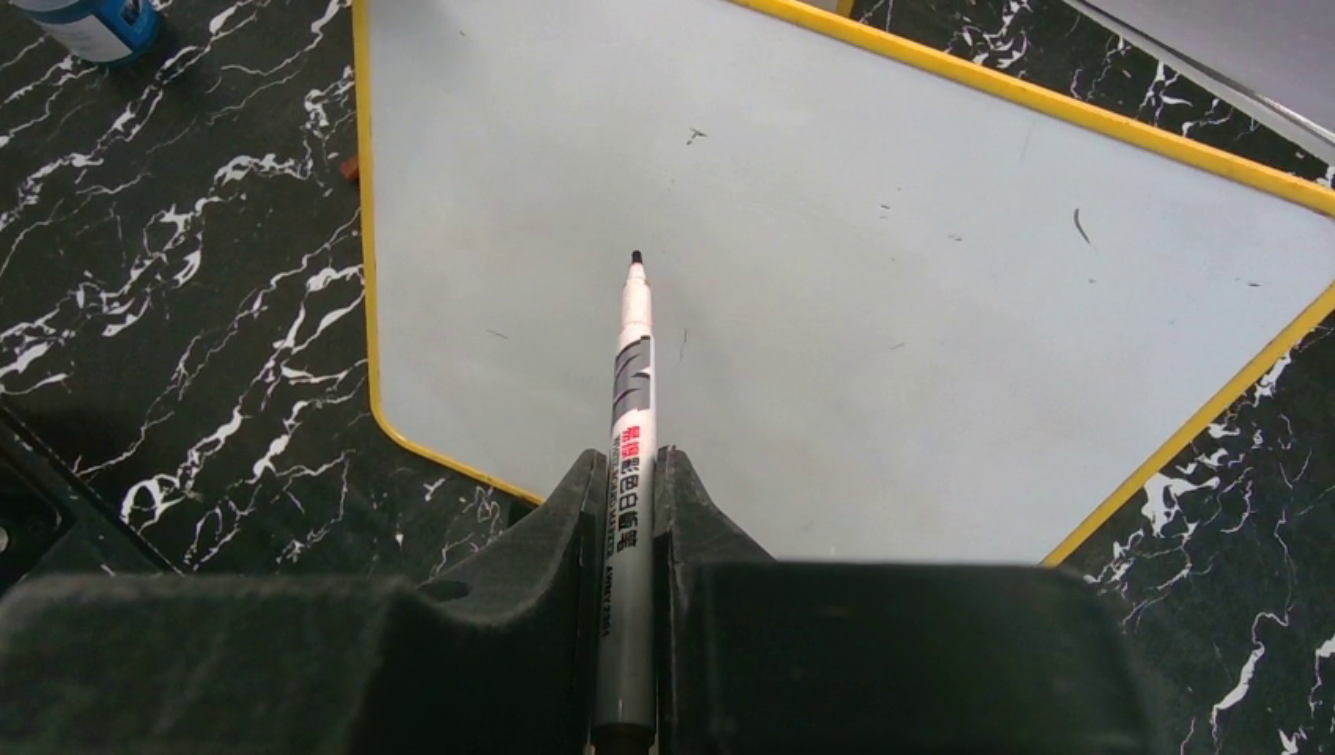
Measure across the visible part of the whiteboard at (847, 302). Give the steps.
Physical span ≈ 34.2 cm
Edges: (365, 180), (1211, 395)
Span in the image = √((1211 − 365)² + (395 − 180)²) = 873 px
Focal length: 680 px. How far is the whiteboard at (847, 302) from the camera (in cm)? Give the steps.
Distance = focal length × physical span / span in the image = 680 × 34.2 / 873 = 26.6 cm
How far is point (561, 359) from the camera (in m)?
0.318
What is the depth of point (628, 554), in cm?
12.2
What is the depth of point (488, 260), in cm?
29.7
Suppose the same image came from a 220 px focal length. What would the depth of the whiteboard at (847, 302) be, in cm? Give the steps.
Distance = focal length × physical span / span in the image = 220 × 34.2 / 873 = 8.6 cm
